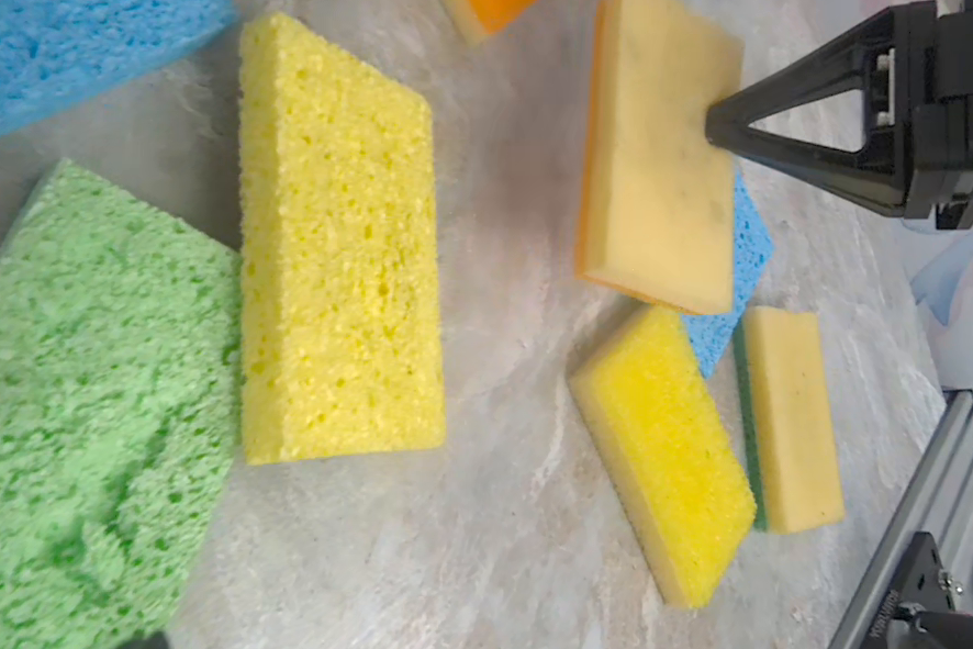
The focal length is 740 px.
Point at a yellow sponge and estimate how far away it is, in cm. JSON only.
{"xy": [342, 283], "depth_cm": 22.2}
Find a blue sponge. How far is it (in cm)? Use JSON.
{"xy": [42, 23], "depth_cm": 19.2}
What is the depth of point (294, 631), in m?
0.224
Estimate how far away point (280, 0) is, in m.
0.262
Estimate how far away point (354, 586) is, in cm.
24.0
